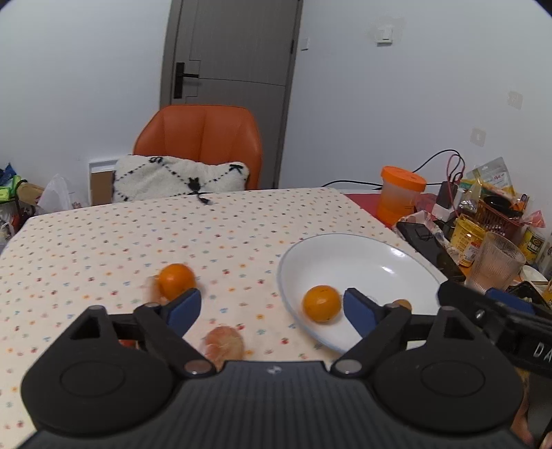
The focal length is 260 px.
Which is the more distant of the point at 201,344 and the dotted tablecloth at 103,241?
The dotted tablecloth at 103,241.
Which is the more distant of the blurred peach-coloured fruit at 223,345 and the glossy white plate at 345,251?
The glossy white plate.
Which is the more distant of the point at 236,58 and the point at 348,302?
The point at 236,58.
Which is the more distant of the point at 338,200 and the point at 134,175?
The point at 134,175.
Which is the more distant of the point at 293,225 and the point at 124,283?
The point at 293,225.
